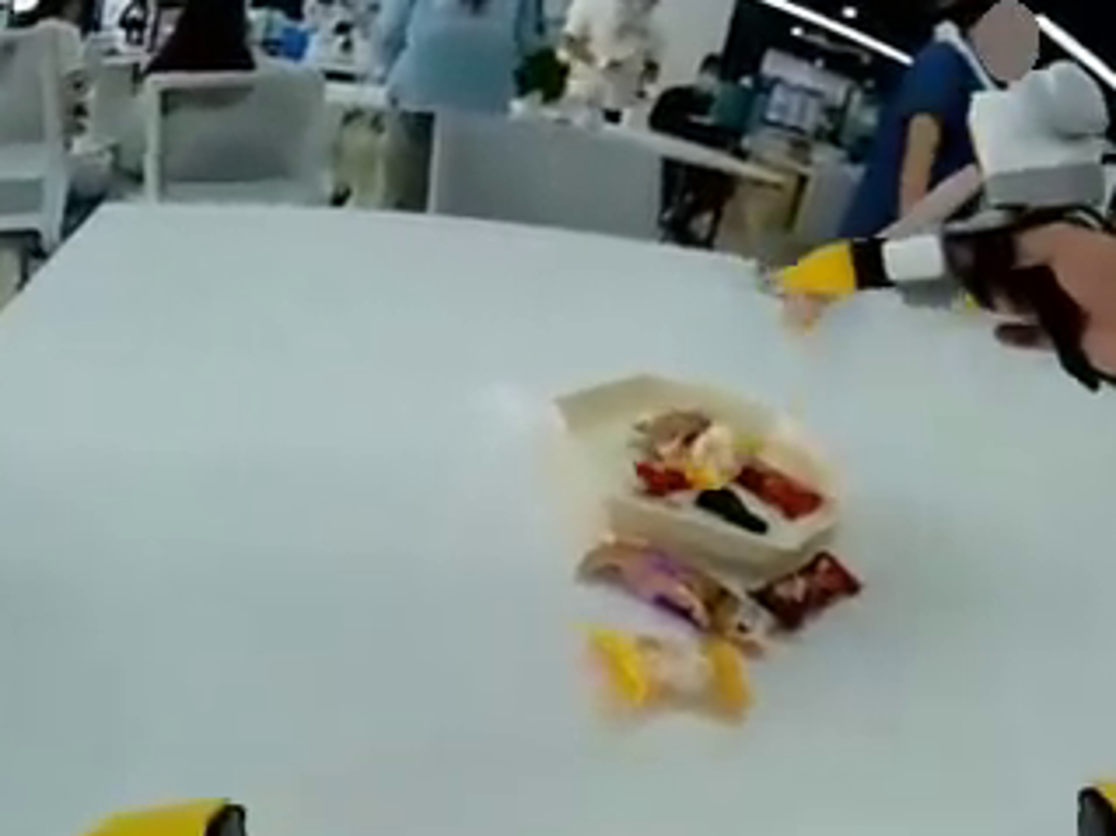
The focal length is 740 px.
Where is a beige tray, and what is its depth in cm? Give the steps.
Position in the image: (603, 418)
Edge pixels: (569, 437), (835, 511)
Span in the image = sqrt((835 - 569)^2 + (511 - 437)^2) = 276 px
Real span: about 19.4 cm
Depth = focal length * real span / span in the image = 740 * 19.4 / 276 = 52.0 cm
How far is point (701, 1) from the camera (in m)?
5.07
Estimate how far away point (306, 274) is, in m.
0.70
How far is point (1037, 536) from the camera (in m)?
0.60
